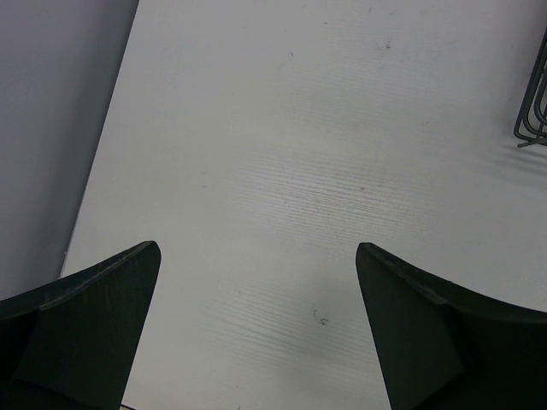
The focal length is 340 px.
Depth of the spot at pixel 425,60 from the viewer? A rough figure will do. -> 32 centimeters
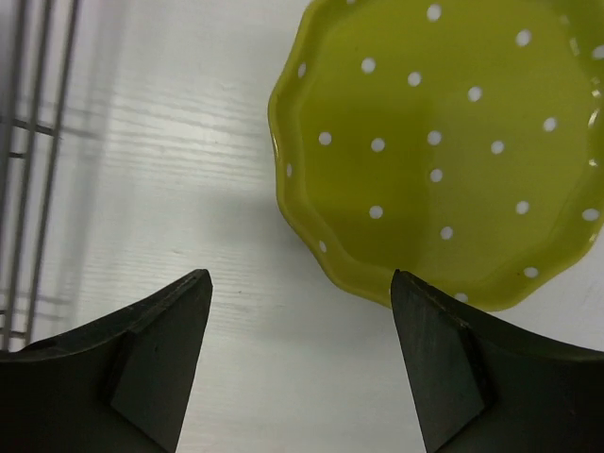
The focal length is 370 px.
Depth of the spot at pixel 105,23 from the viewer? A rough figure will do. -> 18 centimeters
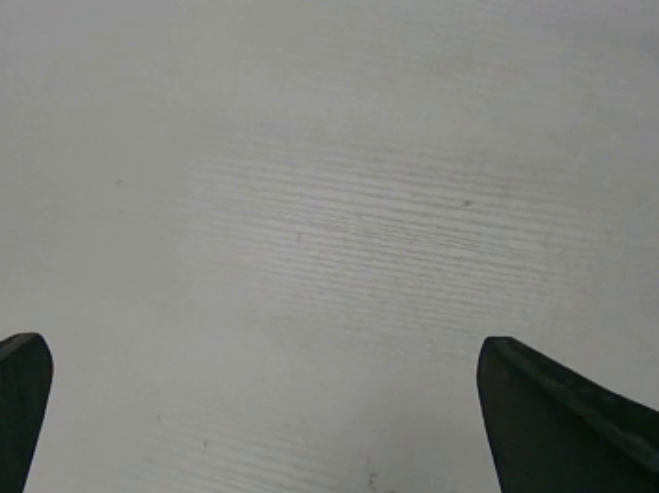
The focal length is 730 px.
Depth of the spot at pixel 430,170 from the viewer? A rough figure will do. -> 33 centimeters
